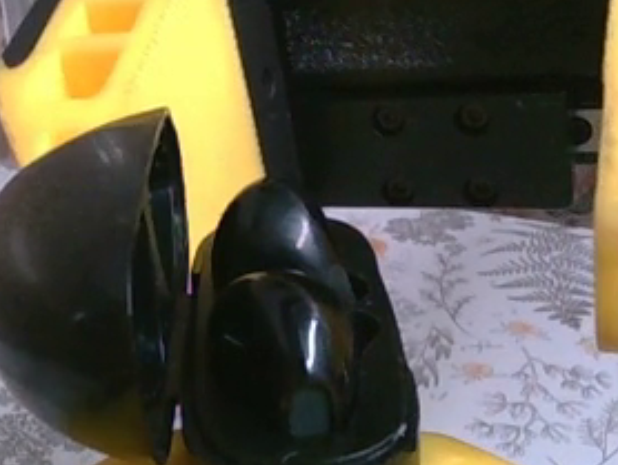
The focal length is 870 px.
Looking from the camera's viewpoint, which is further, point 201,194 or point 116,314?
point 201,194

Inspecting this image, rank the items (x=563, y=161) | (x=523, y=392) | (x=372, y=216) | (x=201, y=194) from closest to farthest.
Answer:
(x=201, y=194) → (x=563, y=161) → (x=523, y=392) → (x=372, y=216)

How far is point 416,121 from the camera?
158 mm

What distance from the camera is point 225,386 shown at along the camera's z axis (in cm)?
7.2

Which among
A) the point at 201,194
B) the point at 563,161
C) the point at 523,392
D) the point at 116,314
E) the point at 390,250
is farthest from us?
the point at 390,250

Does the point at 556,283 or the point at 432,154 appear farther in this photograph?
the point at 556,283

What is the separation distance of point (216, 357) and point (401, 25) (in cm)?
9.5

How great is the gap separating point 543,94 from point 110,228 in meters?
0.100

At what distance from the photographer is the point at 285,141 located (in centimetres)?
16.1

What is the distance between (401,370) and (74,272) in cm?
2.9

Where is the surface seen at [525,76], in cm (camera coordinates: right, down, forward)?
(3.8, -2.7, 15.1)

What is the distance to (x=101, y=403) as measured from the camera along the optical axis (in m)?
0.065

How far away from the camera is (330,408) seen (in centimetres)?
6.8

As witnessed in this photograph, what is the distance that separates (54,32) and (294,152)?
5.8cm

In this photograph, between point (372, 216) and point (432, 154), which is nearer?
point (432, 154)

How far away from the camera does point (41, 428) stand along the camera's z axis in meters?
0.475

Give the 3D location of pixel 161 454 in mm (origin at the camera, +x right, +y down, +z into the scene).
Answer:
(-11, 17, 68)

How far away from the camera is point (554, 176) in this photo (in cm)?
15.6

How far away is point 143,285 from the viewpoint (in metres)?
0.069

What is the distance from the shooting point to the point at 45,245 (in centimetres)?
6.8

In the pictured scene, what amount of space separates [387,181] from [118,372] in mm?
109

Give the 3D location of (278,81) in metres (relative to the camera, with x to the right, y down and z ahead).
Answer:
(-0.006, -0.028, 0.157)
